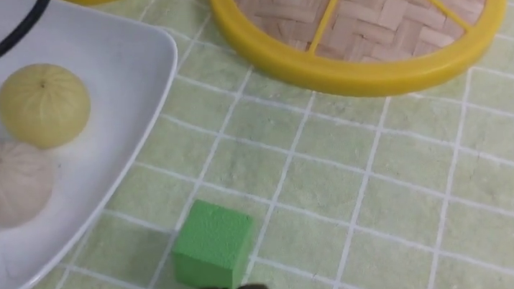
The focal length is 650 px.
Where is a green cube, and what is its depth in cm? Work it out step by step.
Location: (213, 239)
Edges: (177, 238), (247, 258)
Size in pixels = sqrt((247 - 177)**2 + (258 - 238)**2) = 73 px
Real size ~ 3.8 cm
Distance from the camera = focal length * real size / size in pixels = 650 * 3.8 / 73 = 33.8 cm
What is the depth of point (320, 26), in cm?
45.7
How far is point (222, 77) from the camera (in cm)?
46.2
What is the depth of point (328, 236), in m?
0.381
